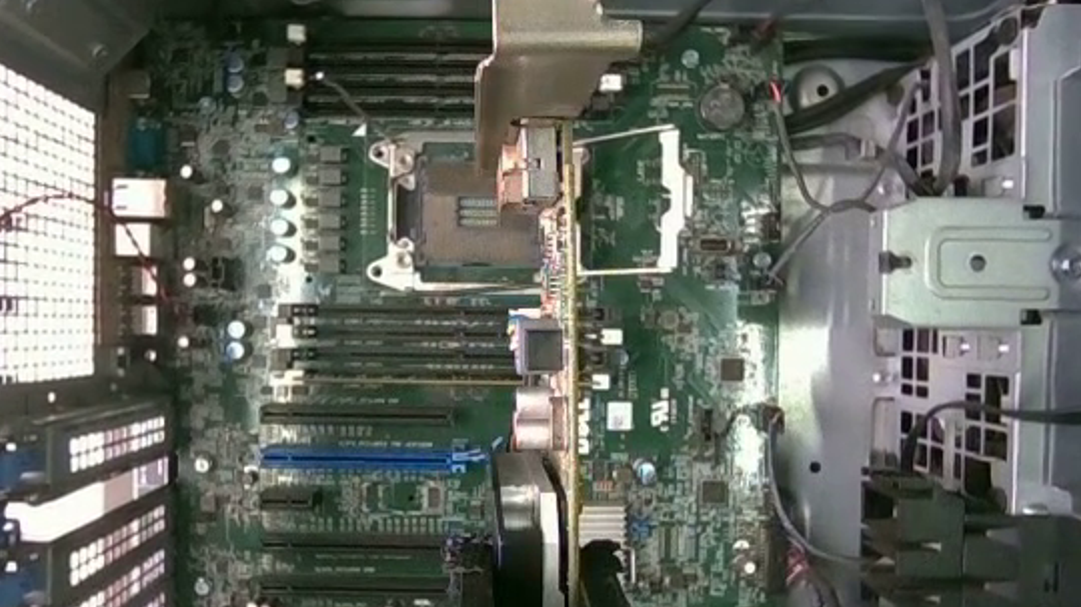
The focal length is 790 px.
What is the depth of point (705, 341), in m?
0.37
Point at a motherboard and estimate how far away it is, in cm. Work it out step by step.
Pixel: (369, 315)
Endpoints: (177, 348), (775, 334)
Size in pixels = √((775 − 177)² + (348 − 334)²) = 598 px
Actual size ≈ 28.2 cm
Depth = focal length × actual size ÷ size in pixels = 790 × 28.2 ÷ 598 = 37.3 cm
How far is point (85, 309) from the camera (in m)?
0.33
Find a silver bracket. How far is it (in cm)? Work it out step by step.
Pixel: (961, 263)
Endpoints: (990, 199), (990, 327)
Size in pixels = 327 − 199 = 128 px
Actual size ≈ 4.8 cm
Depth = focal length × actual size ÷ size in pixels = 790 × 4.8 ÷ 128 = 29.6 cm
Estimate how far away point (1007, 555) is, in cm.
29.5
